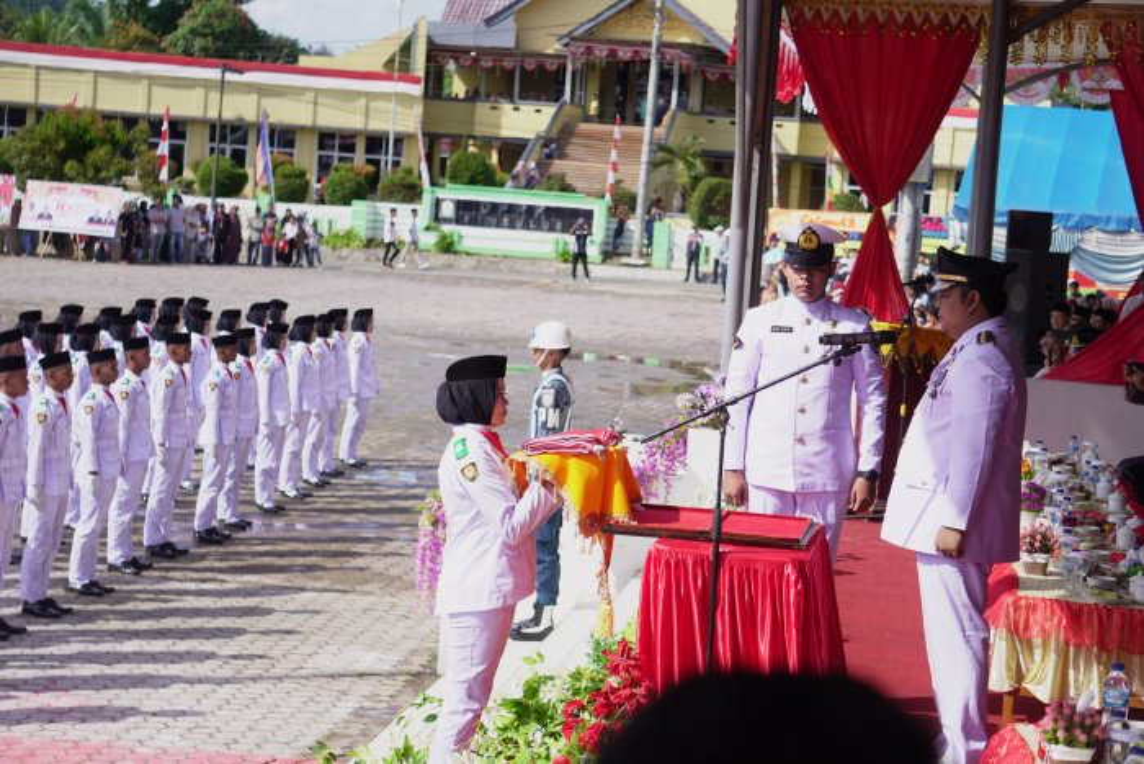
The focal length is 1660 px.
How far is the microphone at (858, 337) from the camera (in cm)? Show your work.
Edge pixels: (819, 341), (897, 337)
Physical size parallel to the image plane ≈ 23.7 cm
Apparent size = √((897 - 819)² + (341 - 337)²) = 78 px
Distance = focal length · physical size / apparent size = 1660 · 23.7 / 78 = 504.4 cm
